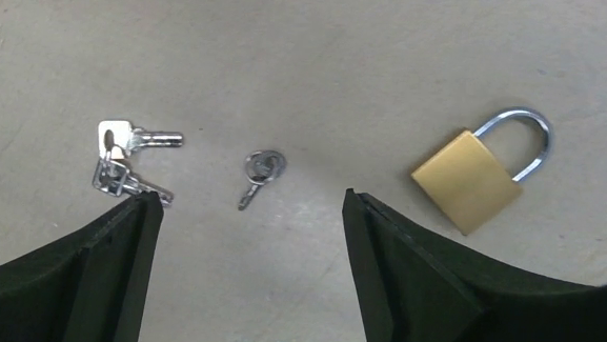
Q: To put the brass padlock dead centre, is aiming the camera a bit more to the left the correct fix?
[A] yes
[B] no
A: [B]
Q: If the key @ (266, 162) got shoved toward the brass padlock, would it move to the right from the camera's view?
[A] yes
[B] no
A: [A]
